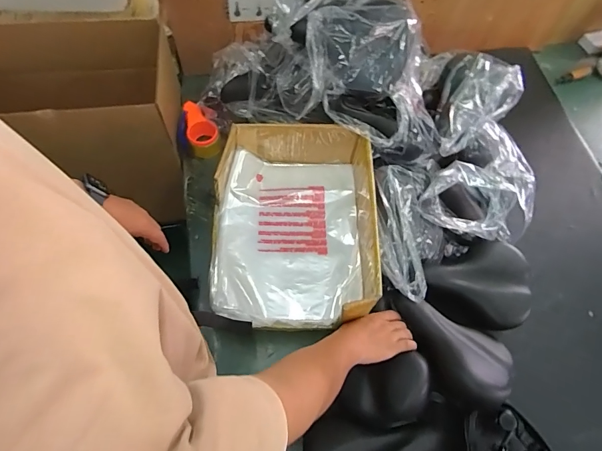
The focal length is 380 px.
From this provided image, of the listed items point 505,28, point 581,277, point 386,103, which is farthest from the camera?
point 505,28

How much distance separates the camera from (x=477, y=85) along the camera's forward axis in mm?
891

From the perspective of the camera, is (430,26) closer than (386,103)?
No

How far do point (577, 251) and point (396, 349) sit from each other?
1.975ft

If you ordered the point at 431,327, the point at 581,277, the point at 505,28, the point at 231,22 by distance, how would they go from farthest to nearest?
the point at 505,28 > the point at 231,22 > the point at 581,277 > the point at 431,327

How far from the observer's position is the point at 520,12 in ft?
3.683

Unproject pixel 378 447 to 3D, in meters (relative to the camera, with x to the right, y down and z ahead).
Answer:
(0.134, 0.383, 0.644)

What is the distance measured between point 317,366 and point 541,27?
1.286m

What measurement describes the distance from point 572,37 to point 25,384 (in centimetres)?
170.6

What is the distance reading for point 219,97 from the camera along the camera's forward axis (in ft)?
3.314

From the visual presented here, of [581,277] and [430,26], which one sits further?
[430,26]

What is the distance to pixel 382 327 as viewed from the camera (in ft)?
2.298

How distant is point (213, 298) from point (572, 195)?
95.2 centimetres

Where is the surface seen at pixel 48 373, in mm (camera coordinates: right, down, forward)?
(-121, 71, 179)

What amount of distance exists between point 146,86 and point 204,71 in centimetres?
18.1

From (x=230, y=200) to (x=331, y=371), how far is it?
50.0 cm

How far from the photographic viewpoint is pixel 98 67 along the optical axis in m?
1.073

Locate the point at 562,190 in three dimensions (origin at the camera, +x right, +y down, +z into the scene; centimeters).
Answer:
(69.2, -9.3, 99.9)

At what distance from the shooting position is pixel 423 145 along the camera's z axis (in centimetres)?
84.8

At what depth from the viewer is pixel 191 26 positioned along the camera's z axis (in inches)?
41.08

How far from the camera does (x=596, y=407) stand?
30.46 inches

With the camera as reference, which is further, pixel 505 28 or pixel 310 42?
pixel 505 28

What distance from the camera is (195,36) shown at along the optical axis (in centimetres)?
106.8
